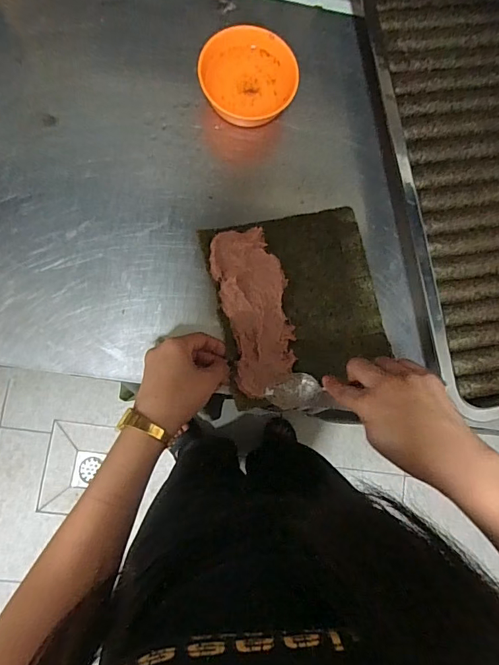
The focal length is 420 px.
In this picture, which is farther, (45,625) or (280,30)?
(280,30)

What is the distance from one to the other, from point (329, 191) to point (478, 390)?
276 mm

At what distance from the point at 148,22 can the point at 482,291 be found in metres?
0.485

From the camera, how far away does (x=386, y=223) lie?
1.615 ft

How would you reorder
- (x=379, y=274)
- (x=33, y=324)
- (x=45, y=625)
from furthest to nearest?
(x=379, y=274), (x=33, y=324), (x=45, y=625)

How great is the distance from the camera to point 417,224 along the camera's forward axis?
442mm

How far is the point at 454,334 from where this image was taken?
0.449m

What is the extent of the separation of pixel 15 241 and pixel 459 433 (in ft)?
1.506

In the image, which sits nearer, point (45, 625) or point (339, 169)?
point (45, 625)

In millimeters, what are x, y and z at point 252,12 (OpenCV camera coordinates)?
(4, -381, 498)

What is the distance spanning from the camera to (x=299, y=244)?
47.3 cm

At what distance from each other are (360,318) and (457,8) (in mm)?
401

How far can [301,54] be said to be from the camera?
1.651 ft

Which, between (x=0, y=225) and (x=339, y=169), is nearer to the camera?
(x=0, y=225)

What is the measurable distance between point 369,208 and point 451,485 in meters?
0.318

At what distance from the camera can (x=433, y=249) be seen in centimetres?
46.0

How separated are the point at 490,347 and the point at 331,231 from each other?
213 mm

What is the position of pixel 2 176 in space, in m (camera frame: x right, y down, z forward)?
(-0.264, -0.167, 0.447)

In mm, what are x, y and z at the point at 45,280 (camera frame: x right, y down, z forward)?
(-215, -56, 442)

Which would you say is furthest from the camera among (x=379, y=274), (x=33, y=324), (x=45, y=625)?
(x=379, y=274)

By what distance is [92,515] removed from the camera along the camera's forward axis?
0.303 meters

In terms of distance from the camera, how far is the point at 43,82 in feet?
1.514

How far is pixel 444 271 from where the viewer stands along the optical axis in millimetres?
460
